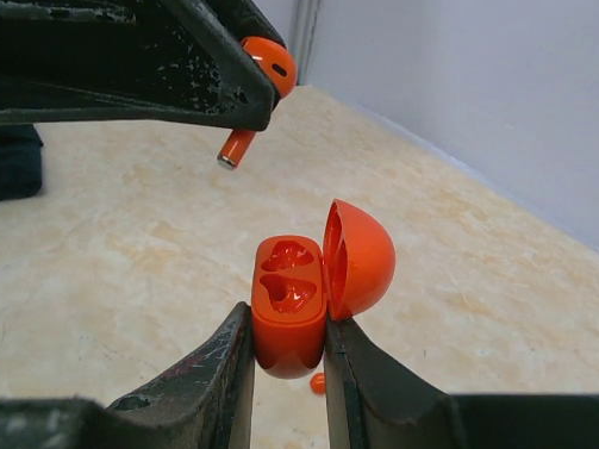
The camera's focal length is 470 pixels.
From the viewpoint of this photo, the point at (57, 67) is 10.3 cm away.
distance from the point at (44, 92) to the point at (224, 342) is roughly 6.9 cm
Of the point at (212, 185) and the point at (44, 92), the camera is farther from the point at (212, 185).
